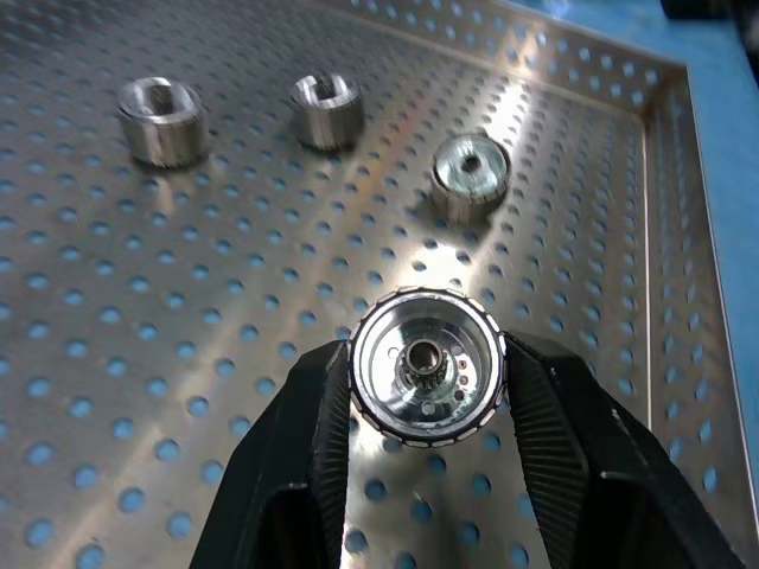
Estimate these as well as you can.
> Could you estimate how far the ridged silver metal roller at (x=327, y=121) is from the camera in cm? Use a full sentence.
The z-distance from the camera to the ridged silver metal roller at (x=327, y=121) is 24.4 centimetres.
> Quick one: is the ridged silver metal roller at (x=327, y=121) under 7 centimetres wide?
Yes
